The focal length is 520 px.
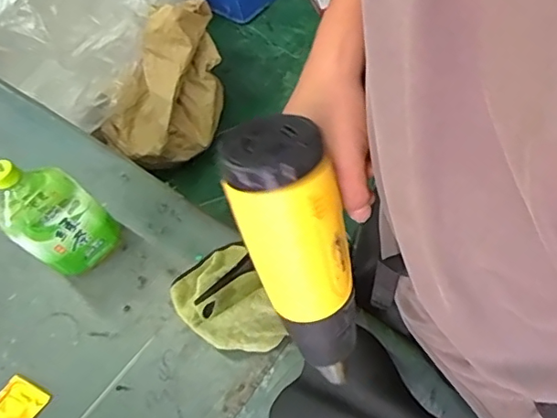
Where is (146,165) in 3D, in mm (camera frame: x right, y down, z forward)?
(-384, -140, 1712)

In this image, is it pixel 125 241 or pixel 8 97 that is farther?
pixel 8 97

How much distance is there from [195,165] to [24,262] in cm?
93.3

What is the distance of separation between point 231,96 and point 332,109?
1.522 metres

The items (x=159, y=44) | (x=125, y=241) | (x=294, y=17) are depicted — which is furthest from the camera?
(x=294, y=17)

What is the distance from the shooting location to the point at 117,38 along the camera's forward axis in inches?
66.38

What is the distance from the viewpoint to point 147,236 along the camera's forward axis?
841 millimetres

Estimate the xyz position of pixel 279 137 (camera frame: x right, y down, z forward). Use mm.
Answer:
(2, -48, 353)

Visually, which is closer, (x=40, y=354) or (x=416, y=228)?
(x=416, y=228)

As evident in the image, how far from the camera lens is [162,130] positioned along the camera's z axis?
1.577 m

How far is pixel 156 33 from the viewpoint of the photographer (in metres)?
1.540

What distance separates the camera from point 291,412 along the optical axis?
1.982 ft

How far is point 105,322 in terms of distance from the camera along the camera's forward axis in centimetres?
78.3

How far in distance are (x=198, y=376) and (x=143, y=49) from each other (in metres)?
1.102

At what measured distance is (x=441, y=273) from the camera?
13.04 inches

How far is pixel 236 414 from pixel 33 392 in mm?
259

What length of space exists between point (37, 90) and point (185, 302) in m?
1.271

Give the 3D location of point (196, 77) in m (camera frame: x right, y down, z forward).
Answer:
(-0.232, -0.393, 1.604)

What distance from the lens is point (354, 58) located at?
37.8 cm

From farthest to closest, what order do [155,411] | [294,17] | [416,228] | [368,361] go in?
[294,17] → [155,411] → [368,361] → [416,228]

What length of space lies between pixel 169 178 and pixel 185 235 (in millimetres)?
919

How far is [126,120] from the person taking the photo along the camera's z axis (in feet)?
5.427

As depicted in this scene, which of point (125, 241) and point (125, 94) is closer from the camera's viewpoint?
point (125, 241)
